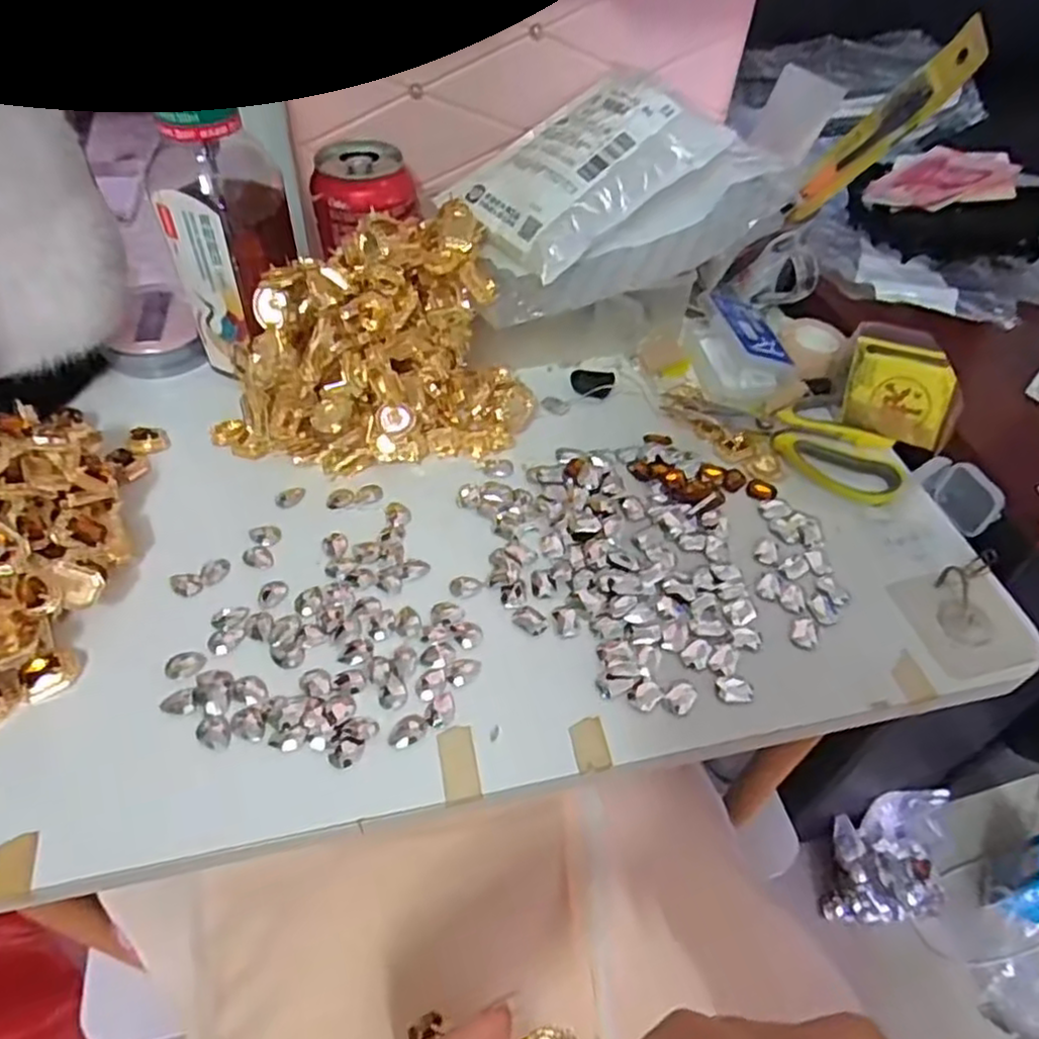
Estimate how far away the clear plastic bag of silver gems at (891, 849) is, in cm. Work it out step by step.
Opposite edges: (886, 793), (885, 923)
Actual size across the view ~ 13.3 cm
Size in the image = sqrt((886 - 885)**2 + (923 - 793)**2) = 130 px
Focal length ~ 710 px
Depth = focal length * actual size / size in the image = 710 * 13.3 / 130 = 72.6 cm
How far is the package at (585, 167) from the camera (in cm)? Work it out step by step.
Opposite edges: (487, 256), (689, 104)
Actual size across the view ~ 15.1 cm
Size in the image = sqrt((689 - 487)**2 + (256 - 104)**2) = 253 px
Depth = focal length * actual size / size in the image = 710 * 15.1 / 253 = 42.4 cm
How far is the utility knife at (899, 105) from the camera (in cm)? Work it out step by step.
Opposite edges: (785, 222), (986, 34)
Actual size across the view ~ 16.1 cm
Size in the image = sqrt((986 - 785)**2 + (222 - 34)**2) = 275 px
Depth = focal length * actual size / size in the image = 710 * 16.1 / 275 = 41.6 cm
